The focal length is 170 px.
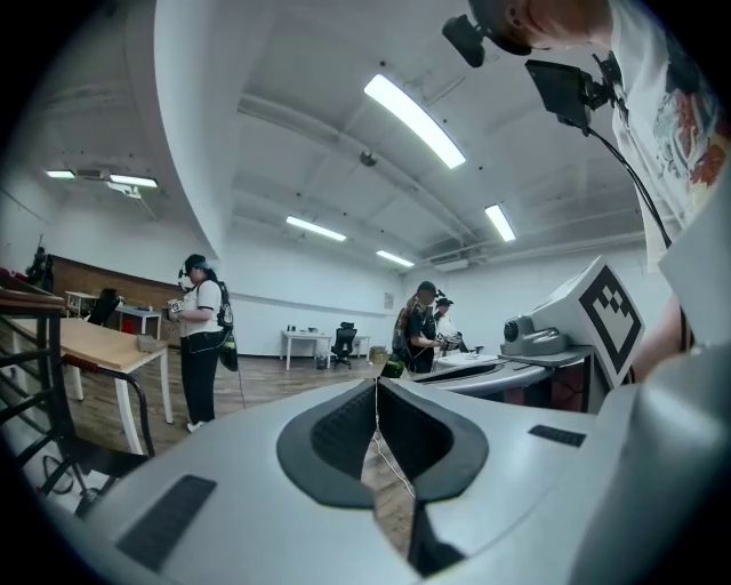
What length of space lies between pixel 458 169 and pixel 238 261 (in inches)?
192.80

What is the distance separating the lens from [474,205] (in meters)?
2.996

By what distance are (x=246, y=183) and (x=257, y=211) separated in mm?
950

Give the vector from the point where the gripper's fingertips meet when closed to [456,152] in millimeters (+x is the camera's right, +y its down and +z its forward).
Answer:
(846, -1460, 1241)

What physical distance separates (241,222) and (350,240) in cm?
283.6

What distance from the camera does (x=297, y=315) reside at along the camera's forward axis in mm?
4305

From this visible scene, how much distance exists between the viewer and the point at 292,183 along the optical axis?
108.34 inches

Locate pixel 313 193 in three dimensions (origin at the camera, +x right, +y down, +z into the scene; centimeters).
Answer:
(-113.1, -193.7, 303.0)

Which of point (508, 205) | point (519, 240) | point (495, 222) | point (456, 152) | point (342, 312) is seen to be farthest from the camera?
point (342, 312)

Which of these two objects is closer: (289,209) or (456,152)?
(456,152)

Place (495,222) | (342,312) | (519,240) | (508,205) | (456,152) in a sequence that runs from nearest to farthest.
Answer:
1. (456,152)
2. (495,222)
3. (508,205)
4. (519,240)
5. (342,312)

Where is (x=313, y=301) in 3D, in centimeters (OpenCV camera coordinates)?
(-156.0, 23.9, 453.5)

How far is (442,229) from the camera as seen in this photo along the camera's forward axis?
384.6 centimetres

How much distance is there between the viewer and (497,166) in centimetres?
206.3

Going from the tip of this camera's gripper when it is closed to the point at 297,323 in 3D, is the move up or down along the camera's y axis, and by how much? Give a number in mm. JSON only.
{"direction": "down", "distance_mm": 779}

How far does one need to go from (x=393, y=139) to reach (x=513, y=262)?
3828 millimetres

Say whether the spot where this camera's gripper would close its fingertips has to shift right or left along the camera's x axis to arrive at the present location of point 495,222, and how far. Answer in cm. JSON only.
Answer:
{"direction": "right", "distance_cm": 196.5}

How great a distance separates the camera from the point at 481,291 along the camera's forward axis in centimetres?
411.2

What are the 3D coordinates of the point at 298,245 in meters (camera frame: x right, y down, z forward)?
(-1.944, -1.268, 4.347)

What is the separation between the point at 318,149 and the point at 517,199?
370.2cm

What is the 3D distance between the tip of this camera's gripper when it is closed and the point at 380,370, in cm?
430.2

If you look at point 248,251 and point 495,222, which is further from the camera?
point 248,251

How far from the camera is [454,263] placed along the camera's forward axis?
4.369 metres

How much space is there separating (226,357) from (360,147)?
2.879 meters

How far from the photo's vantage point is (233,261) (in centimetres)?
341.0

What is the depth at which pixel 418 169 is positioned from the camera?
239.4 centimetres

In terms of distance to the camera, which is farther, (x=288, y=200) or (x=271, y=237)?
(x=271, y=237)
